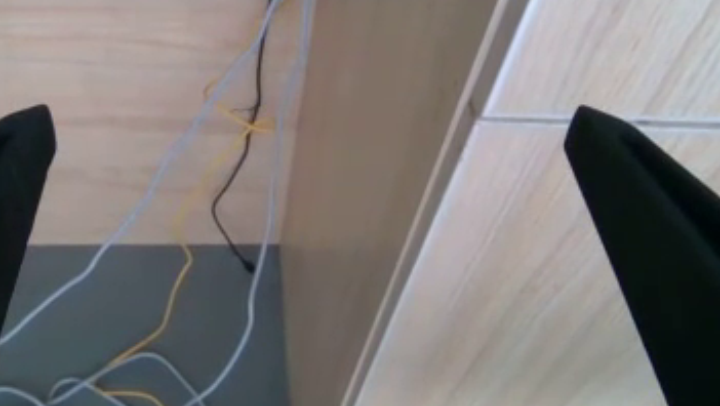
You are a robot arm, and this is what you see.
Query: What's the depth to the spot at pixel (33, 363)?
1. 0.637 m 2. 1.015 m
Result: 2
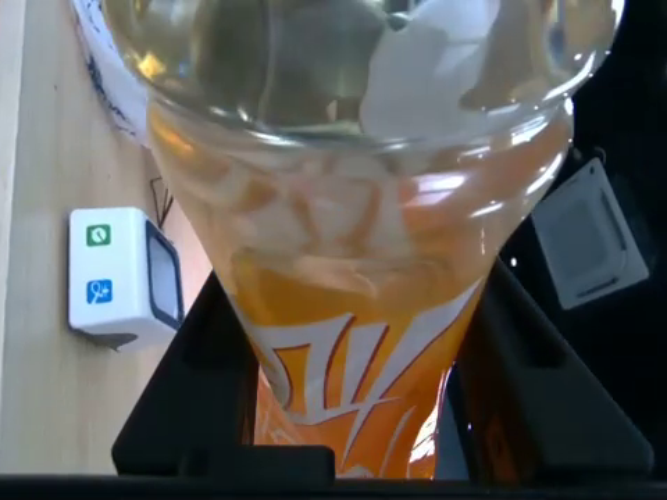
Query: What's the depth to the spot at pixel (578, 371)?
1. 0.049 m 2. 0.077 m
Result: 2
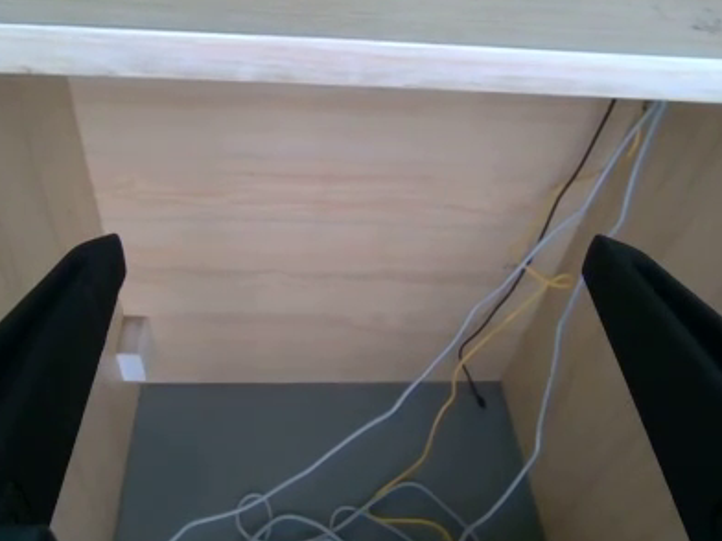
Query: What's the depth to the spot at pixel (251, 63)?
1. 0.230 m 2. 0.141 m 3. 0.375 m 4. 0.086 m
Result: 1
